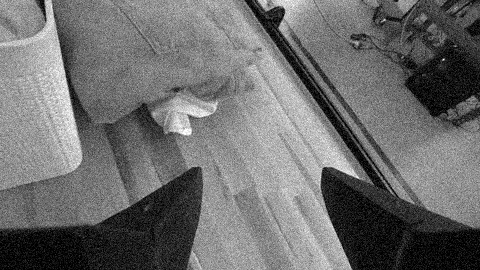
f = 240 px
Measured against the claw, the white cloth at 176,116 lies left.
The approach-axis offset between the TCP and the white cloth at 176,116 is 22.7 centimetres.
